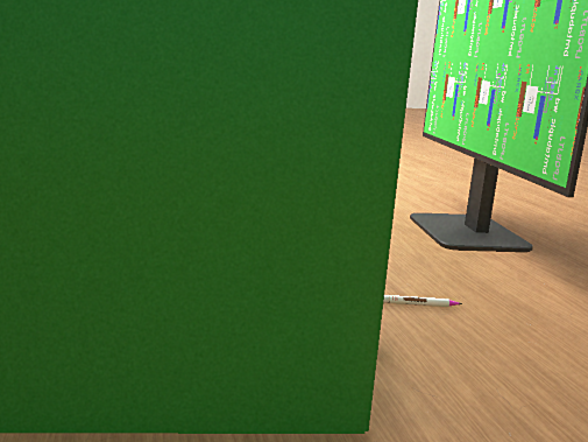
[request] What's the spatial distance between the pen at x=419, y=301 and the monitor at x=517, y=71? Answer in a sentence.
[reply] The distance is about 437 mm.
[request] please estimate depth for the monitor at x=517, y=71
Tell me briefly.
[reply] Approximately 969 mm.
[request] Out of the spot at pixel x=36, y=183 and the pen at x=419, y=301, which is closer in? Tell me briefly.
[reply] The spot at pixel x=36, y=183, it seems.
[request] How far off is the spot at pixel x=213, y=344 from whoever took this picture? Tell me briefly.
[reply] Around 473 mm.
[request] Tell me if the spot at pixel x=561, y=15 is nearer to the camera than 1700 mm. Reply YES or NO.
[reply] YES
